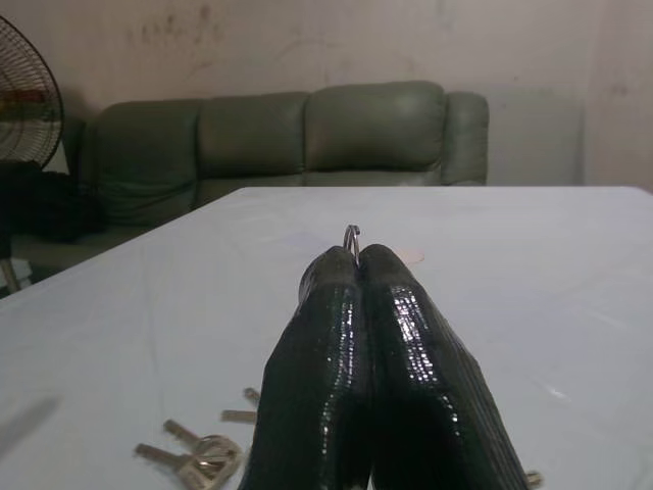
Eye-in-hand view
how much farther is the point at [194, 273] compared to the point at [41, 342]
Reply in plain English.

Along the viewing axis, the point at [194, 273] lies beyond the point at [41, 342] by 12 centimeters.

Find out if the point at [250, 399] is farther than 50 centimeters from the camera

nope

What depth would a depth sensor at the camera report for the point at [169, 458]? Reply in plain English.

The range from the camera to the point at [169, 458] is 21 centimeters.

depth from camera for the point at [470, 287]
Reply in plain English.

The point at [470, 287] is at a depth of 39 centimeters.

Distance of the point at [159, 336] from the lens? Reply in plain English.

Measured from the camera, the point at [159, 336] is 33 centimeters away.

